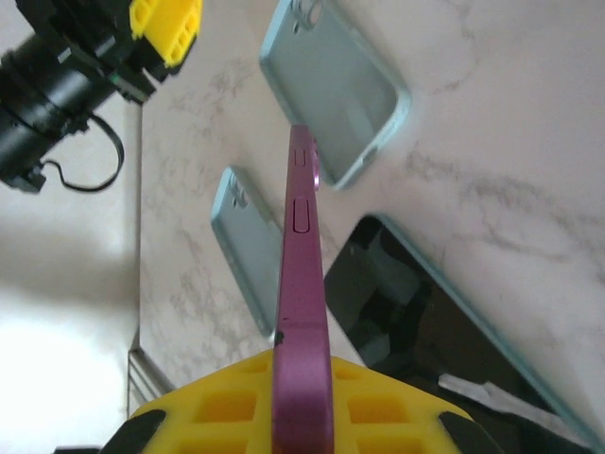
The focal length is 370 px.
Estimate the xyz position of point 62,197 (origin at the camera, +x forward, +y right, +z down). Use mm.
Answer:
(622, -404, -55)

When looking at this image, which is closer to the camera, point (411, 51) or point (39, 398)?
point (411, 51)

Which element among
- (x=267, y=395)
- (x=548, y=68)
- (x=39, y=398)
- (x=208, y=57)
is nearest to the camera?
(x=267, y=395)

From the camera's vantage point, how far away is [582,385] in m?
0.133

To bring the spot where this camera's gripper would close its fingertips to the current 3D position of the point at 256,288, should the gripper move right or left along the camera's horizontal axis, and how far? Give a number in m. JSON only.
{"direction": "left", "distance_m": 0.039}

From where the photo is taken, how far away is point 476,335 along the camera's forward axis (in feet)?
0.511

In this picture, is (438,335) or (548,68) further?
(438,335)

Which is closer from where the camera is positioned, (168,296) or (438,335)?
(438,335)

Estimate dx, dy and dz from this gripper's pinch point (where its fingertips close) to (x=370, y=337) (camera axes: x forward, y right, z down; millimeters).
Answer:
(111, 37, 23)

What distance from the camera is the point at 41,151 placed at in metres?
0.269

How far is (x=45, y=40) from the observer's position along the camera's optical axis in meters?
0.212

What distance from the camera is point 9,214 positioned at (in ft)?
1.901

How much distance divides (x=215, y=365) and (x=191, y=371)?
0.245 feet

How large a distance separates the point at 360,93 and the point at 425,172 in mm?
69

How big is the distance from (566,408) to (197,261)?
365 mm

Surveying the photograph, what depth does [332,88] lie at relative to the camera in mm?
241

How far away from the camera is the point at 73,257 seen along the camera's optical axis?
636 millimetres

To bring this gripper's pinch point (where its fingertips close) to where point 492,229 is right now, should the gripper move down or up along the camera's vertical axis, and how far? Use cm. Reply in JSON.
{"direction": "up", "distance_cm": 3.6}

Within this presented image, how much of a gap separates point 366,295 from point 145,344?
52.5 centimetres

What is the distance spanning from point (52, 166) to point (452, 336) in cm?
67.2

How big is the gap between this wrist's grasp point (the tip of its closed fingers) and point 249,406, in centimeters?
2.9

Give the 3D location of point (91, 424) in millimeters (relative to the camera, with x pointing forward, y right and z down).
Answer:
(669, -383, 352)

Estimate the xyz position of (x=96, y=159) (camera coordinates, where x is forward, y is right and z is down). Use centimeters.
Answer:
(65.2, -36.3, -12.5)

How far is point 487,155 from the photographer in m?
0.161

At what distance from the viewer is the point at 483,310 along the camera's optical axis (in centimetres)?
16.2

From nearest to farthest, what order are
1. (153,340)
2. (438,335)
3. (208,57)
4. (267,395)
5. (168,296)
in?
(267,395)
(438,335)
(208,57)
(168,296)
(153,340)

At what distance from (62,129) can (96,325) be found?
51.4 cm
